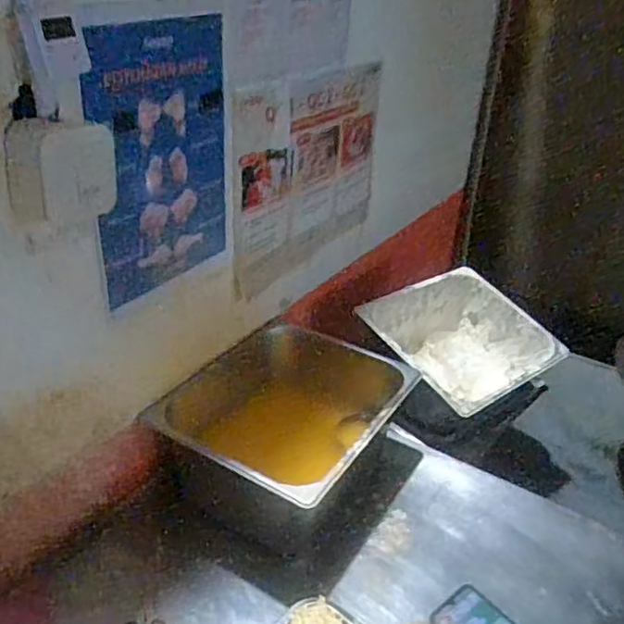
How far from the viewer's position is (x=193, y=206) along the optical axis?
770 millimetres

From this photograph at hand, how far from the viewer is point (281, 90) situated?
84.9cm

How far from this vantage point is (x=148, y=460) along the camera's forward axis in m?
0.808

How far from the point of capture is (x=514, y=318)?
1162mm

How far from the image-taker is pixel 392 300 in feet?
3.611

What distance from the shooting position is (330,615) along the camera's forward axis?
681 millimetres

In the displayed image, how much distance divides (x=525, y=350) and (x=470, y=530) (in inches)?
16.45

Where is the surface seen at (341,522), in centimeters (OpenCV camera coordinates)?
(3.8, 27.6, 82.5)

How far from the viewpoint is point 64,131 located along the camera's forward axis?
57.0cm

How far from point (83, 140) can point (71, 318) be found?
0.187 m

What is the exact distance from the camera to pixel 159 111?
0.673m

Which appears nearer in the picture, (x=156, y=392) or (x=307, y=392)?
(x=156, y=392)

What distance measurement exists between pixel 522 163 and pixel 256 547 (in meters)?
1.154

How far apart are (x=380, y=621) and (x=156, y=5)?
0.710 m

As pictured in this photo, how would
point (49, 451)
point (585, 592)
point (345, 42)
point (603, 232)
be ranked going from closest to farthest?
1. point (49, 451)
2. point (585, 592)
3. point (345, 42)
4. point (603, 232)

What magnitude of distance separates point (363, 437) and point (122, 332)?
31.9 cm

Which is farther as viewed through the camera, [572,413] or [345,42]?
[572,413]

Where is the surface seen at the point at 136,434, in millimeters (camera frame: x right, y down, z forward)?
(-223, 156, 799)

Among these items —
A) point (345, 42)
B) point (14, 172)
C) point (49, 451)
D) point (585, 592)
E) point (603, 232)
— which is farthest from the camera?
point (603, 232)

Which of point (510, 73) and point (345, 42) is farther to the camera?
point (510, 73)

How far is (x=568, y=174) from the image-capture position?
4.841ft

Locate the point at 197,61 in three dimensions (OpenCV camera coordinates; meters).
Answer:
(-0.127, -0.279, 0.700)

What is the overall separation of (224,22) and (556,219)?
1.088 meters
